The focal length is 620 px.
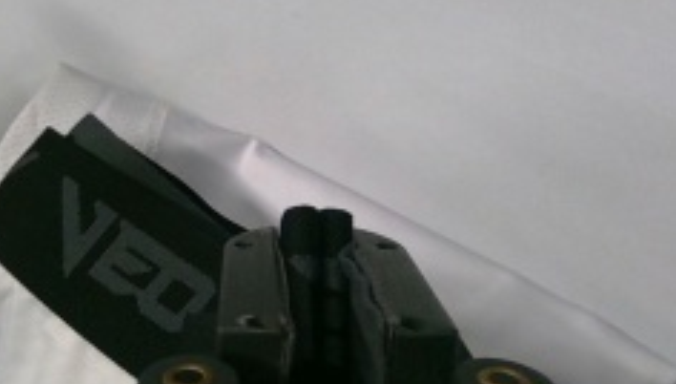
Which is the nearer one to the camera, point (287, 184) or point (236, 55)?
point (287, 184)

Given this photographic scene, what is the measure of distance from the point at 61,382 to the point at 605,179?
0.507 feet

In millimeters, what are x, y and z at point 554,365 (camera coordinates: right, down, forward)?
(51, 42, 155)

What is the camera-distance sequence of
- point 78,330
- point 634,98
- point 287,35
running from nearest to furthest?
point 78,330, point 634,98, point 287,35

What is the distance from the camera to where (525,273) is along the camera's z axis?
6.73 inches

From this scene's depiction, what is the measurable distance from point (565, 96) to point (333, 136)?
72 millimetres

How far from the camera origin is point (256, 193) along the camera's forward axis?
213mm

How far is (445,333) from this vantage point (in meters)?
0.07

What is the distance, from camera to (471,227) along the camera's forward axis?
18.3cm

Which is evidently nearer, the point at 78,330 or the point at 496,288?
the point at 78,330

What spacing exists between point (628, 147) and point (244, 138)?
0.12 meters

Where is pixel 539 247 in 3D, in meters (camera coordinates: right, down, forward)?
(0.053, 0.015, 0.174)

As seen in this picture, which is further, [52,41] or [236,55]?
[52,41]

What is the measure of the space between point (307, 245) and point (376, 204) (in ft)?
0.30

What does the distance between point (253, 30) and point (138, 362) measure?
0.550 feet

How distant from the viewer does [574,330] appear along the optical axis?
15.9 cm

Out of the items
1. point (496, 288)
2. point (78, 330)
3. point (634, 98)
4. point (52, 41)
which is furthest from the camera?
point (52, 41)

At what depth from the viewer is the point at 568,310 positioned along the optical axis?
16.1 centimetres

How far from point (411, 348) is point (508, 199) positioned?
0.12m

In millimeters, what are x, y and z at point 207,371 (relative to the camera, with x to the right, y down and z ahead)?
(-15, 20, 68)

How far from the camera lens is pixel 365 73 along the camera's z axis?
23.0 centimetres

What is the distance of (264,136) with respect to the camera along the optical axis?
0.746ft

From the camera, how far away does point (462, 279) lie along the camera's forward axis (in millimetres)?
175
